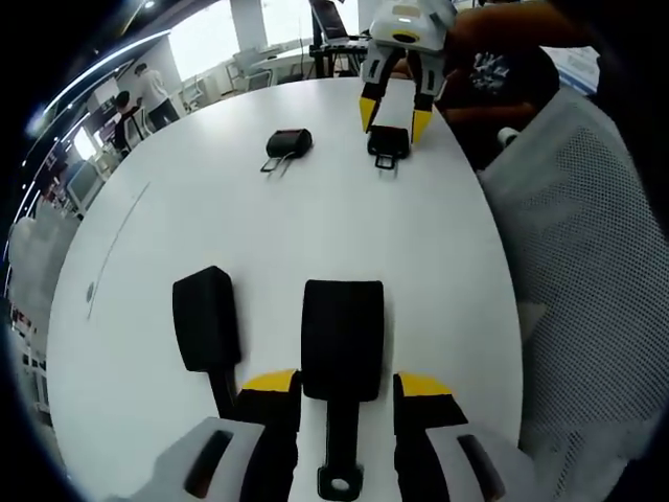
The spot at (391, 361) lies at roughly 131 millimetres from the camera.
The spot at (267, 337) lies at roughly 143 millimetres from the camera.
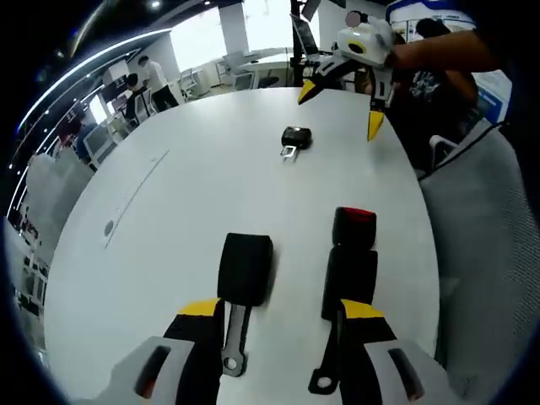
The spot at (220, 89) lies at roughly 2931 millimetres from the camera.
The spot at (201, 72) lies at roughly 2789 millimetres from the camera.
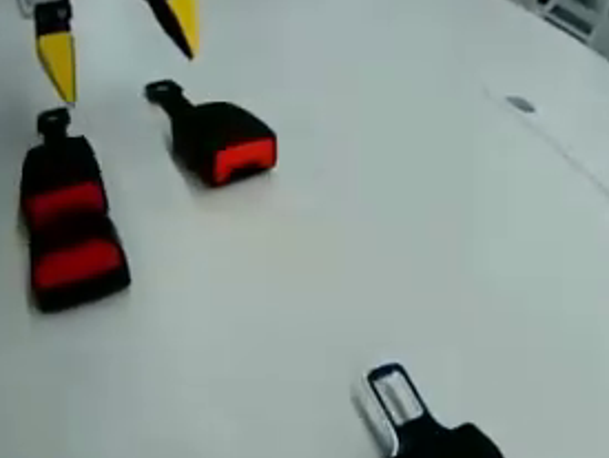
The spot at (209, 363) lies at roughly 207 millimetres from the camera.
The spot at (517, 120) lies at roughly 460 millimetres from the camera.
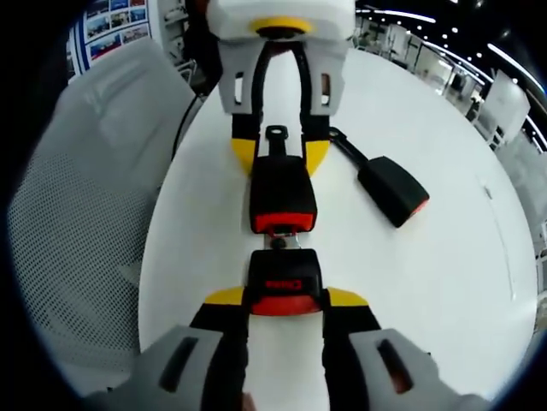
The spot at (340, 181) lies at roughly 178 millimetres from the camera.
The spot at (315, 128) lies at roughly 133 millimetres from the camera.
